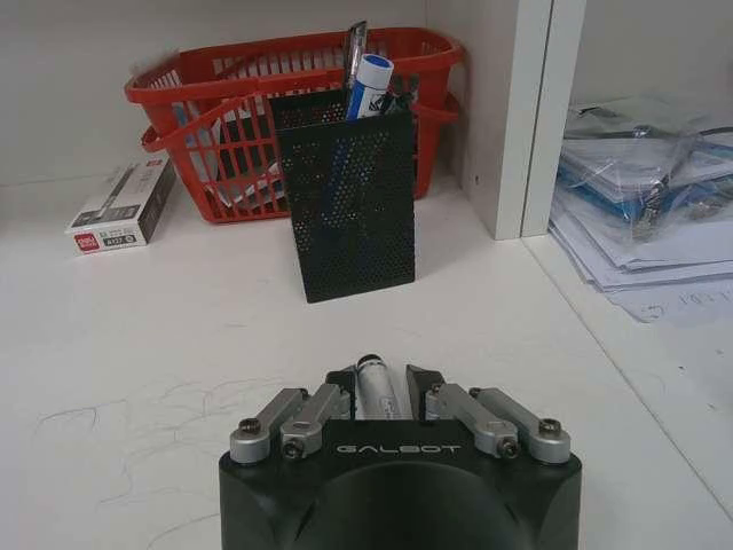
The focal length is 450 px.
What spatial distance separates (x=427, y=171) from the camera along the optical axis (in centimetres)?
37.5

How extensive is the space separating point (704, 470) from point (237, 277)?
0.276 meters

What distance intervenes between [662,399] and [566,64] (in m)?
0.189

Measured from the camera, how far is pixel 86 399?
0.779 ft

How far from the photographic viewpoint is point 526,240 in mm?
324

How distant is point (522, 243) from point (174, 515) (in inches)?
10.45

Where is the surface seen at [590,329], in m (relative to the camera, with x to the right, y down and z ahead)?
(0.127, 0.029, 0.248)

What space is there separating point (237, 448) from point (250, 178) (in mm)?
271

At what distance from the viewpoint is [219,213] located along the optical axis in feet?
1.237

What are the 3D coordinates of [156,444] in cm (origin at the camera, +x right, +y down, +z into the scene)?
(-9.7, 7.9, 21.1)

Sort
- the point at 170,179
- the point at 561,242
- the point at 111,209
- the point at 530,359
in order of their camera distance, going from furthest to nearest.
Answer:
the point at 170,179
the point at 111,209
the point at 561,242
the point at 530,359

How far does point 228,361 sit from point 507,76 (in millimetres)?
233

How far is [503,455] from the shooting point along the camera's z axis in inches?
4.79

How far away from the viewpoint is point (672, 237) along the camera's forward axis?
0.946 ft

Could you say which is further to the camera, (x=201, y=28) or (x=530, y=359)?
(x=201, y=28)

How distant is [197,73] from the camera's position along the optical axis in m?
0.434

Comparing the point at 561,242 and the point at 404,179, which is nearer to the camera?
the point at 404,179

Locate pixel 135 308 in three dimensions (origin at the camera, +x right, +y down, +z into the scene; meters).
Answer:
(-0.151, 0.021, 0.299)

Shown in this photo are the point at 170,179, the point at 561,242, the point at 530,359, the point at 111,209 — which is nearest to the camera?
the point at 530,359

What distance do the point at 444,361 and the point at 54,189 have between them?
18.61 inches

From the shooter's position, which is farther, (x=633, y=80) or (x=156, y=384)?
(x=633, y=80)

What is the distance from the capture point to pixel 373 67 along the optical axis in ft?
0.699

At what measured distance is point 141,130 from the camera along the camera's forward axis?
0.486m
